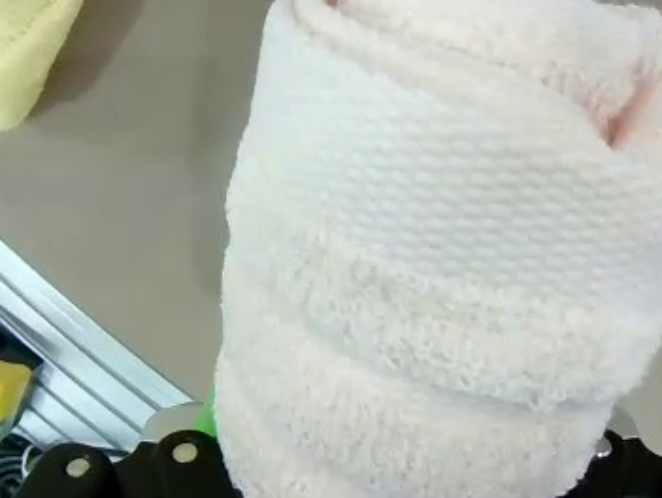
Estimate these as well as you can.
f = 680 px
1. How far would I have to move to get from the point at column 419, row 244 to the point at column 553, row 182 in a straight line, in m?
0.016 meters
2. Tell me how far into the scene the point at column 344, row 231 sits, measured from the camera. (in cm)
7.7 centimeters
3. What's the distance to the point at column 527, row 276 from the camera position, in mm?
74 millimeters
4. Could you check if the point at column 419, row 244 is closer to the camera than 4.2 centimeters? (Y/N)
N
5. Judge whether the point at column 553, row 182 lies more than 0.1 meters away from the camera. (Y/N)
N
